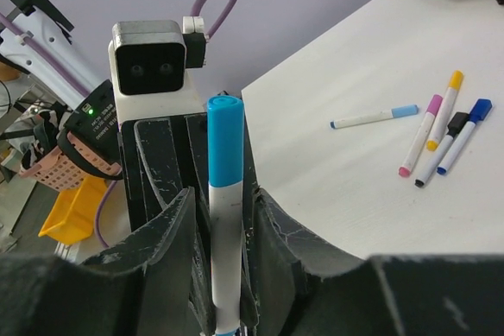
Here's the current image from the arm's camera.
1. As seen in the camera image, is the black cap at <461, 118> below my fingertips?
No.
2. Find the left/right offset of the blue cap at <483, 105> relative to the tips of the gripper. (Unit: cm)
Right by 29.4 cm.
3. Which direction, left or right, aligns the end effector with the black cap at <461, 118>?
Right.
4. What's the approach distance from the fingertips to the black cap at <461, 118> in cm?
About 19.3 cm.
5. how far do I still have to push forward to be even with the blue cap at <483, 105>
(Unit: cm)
About 20.0 cm.
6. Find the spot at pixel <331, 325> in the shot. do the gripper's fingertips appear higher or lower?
Higher.
